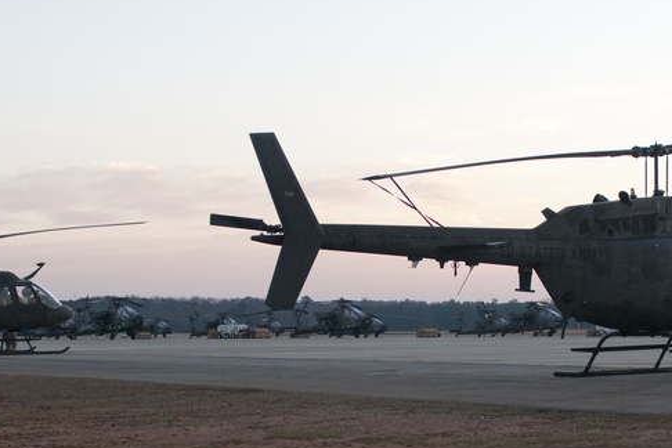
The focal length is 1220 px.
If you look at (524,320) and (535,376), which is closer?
(535,376)

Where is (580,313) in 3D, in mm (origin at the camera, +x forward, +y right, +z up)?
(19758, 3995, -1457)

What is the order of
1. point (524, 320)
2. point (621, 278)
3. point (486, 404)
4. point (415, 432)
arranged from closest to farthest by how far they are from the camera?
point (415, 432) < point (486, 404) < point (621, 278) < point (524, 320)

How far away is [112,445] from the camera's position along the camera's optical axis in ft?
33.9

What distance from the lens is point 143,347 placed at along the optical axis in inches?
1706

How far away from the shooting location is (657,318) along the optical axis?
1949 cm

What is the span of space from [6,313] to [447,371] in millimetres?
17569

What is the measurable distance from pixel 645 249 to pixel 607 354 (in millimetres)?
11595

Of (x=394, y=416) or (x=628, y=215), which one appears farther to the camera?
(x=628, y=215)

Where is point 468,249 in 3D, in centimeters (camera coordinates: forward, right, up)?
(1969, 214, -42)

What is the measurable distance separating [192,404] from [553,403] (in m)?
4.30

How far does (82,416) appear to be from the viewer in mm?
13365

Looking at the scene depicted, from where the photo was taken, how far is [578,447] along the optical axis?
366 inches

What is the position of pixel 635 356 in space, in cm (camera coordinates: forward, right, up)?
(2744, 684, -301)

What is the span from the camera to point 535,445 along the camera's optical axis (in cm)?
949

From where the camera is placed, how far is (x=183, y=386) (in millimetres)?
17853

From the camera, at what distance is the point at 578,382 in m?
18.0

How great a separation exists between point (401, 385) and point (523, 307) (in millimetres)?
55799

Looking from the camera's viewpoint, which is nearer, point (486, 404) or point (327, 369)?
point (486, 404)

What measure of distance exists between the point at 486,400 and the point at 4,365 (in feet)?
49.6

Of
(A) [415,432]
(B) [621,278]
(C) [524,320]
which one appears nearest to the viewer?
(A) [415,432]

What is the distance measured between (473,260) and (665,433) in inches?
380

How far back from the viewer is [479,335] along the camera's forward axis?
7482 centimetres
